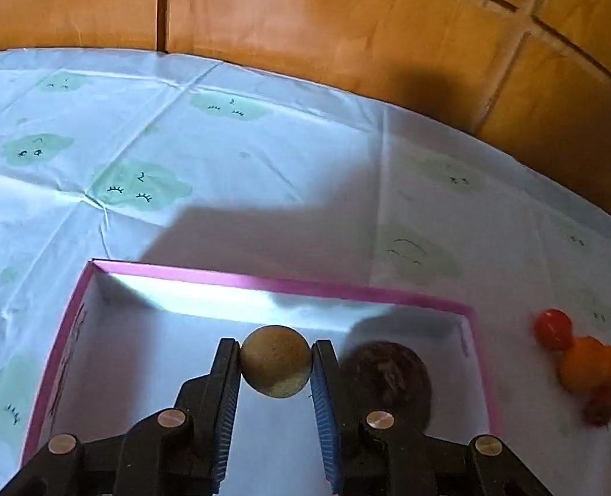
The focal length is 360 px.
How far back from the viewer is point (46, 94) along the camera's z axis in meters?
0.26

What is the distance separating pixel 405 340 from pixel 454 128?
11.29 inches

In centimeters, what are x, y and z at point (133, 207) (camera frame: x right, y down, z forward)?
(-10.2, -2.5, 19.7)

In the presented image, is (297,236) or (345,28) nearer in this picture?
(297,236)

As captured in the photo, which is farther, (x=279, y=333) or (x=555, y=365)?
(x=555, y=365)

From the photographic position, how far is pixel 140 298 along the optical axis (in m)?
0.15

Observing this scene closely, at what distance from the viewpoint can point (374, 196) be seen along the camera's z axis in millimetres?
253

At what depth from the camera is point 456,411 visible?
158 mm

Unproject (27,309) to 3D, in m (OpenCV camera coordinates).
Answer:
(-0.141, 0.032, 0.144)

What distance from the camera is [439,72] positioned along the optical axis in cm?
34.1

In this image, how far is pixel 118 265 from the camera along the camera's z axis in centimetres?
14.3

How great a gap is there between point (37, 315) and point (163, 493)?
0.14m

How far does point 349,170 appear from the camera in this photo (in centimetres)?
26.6

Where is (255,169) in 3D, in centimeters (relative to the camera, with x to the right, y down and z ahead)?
(-3.3, -5.3, 24.1)

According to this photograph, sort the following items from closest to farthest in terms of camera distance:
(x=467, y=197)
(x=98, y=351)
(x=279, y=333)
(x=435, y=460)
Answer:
(x=435, y=460) < (x=279, y=333) < (x=98, y=351) < (x=467, y=197)

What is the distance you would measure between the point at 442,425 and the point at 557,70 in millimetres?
387

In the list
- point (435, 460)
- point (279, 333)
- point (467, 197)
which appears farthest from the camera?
point (467, 197)

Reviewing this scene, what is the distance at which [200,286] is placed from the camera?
15.1 cm

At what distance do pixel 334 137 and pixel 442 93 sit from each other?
0.557 ft

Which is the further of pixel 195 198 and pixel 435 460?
pixel 195 198

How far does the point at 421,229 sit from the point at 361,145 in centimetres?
9.3

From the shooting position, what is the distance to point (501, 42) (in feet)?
0.97

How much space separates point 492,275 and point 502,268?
1.8 centimetres
